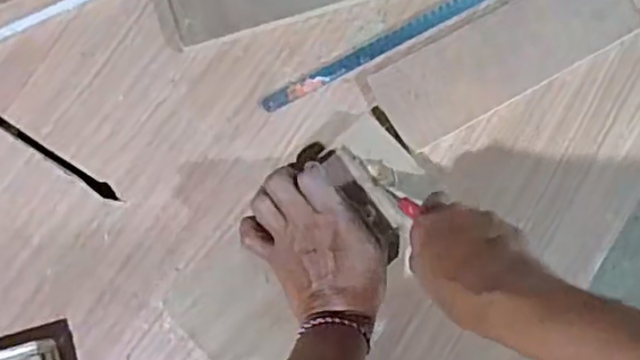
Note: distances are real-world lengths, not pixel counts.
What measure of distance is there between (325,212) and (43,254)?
0.222 metres

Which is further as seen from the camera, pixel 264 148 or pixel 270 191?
pixel 264 148

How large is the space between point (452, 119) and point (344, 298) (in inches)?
6.76

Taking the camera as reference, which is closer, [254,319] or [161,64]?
[254,319]

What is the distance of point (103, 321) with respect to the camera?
0.508m

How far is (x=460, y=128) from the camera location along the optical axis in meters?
0.516

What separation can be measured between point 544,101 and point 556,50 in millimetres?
43

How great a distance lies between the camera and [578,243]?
0.494m

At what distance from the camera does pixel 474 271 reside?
34.9 centimetres

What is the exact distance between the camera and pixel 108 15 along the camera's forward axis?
0.544m

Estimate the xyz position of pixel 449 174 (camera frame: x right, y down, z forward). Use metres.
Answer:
(0.103, -0.004, 0.510)

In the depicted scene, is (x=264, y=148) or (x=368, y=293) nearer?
(x=368, y=293)

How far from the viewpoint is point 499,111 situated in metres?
0.516

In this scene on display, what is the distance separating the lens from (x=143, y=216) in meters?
0.520

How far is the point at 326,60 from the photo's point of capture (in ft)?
1.750

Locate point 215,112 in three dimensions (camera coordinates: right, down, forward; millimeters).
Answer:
(-79, -51, 528)

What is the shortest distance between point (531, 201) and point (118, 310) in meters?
0.324

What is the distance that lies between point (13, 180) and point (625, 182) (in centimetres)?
47.0

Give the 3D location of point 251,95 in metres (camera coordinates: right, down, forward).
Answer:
(-0.051, -0.065, 0.528)

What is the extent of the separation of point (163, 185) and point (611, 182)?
34.9 centimetres

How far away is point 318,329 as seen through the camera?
425 millimetres
